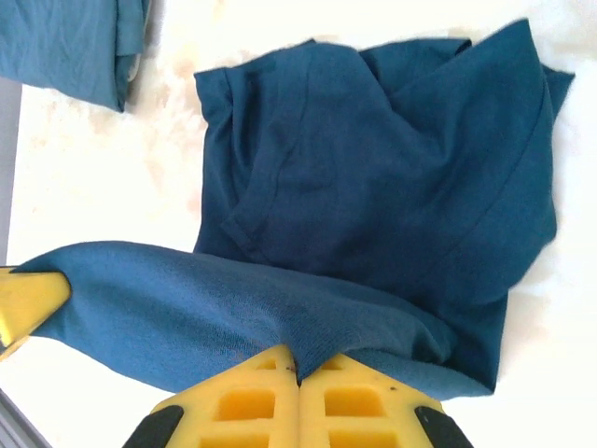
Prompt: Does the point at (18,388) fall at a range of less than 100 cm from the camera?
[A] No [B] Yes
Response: B

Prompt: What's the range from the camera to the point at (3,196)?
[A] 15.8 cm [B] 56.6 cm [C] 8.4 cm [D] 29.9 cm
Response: B

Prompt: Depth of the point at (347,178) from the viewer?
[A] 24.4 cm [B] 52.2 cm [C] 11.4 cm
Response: A

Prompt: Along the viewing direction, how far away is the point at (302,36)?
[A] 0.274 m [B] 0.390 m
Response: A

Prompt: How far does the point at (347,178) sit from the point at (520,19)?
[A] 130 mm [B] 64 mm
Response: A

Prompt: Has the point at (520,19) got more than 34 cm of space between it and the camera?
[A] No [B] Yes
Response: A

